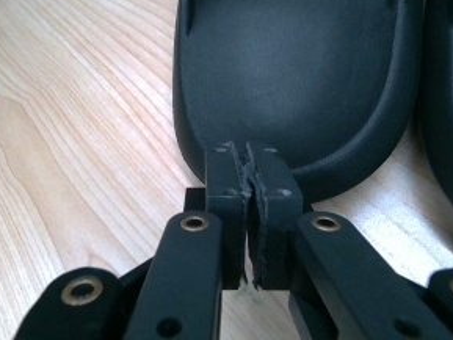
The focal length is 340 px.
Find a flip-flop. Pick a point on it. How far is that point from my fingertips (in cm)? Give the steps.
Where the fingertips would meet: at (239, 171), depth ≈ 11.2 cm
Flip-flop: at (297, 49), depth ≈ 11.0 cm
Forward = object depth - fingertip depth = 11.0 - 11.2 = -0.2 cm
Right of the fingertips ≈ 1.9 cm
Down from the fingertips ≈ -4.0 cm
Total distance = √(forward² + right² + down²) = √((-0.2)² + 1.9² + (-4.0)²) = 4.4 cm
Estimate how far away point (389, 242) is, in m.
0.111
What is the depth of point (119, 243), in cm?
13.8
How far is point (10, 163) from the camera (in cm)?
17.5
